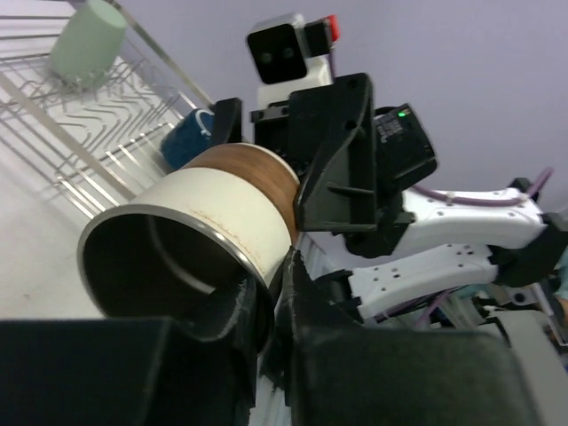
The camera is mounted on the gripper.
Point [214, 164] is it farther from camera than point [310, 305]? (Y/N) Y.
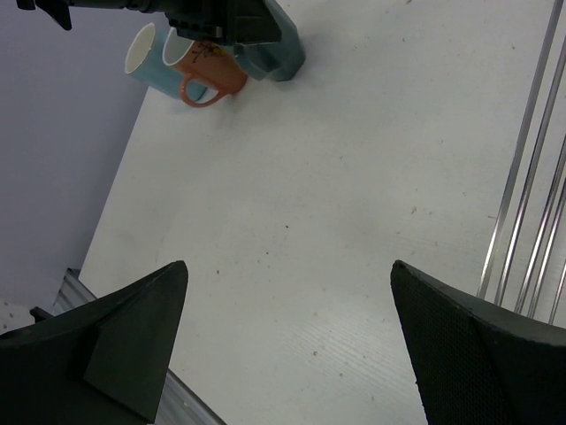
Point [389, 328] is it farther from camera than point [121, 392]? (Y/N) Y.
